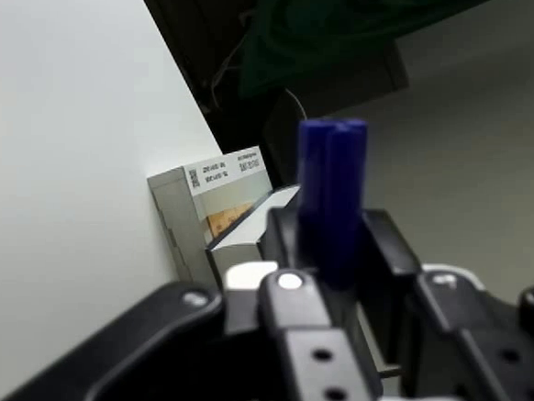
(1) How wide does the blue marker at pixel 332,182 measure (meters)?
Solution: 0.014 meters
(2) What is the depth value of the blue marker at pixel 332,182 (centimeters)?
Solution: 15.0 centimeters
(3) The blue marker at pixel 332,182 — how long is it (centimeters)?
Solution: 3.8 centimeters
